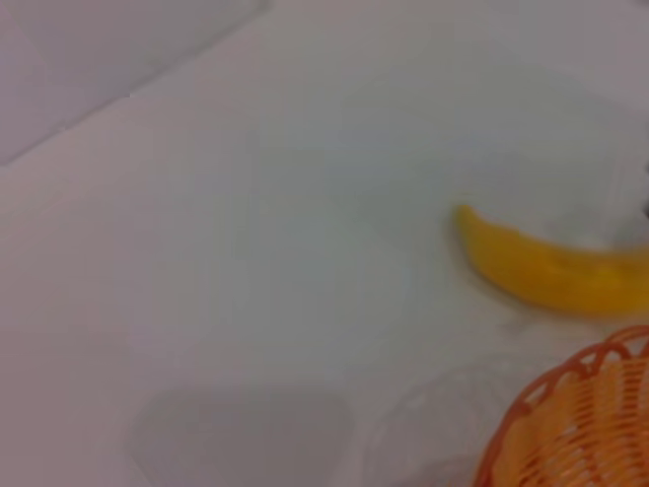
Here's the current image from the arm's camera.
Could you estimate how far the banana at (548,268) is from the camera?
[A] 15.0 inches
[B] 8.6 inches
A
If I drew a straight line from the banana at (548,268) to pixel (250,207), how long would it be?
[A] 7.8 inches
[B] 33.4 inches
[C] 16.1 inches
A
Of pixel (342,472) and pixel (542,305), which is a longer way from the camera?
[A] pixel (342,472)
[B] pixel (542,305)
B
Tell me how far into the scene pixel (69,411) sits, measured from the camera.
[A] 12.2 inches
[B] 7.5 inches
A
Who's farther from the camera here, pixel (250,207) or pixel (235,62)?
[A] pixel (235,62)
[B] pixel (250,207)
A
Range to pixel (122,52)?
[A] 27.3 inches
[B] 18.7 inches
B
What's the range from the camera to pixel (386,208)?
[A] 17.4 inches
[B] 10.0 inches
A
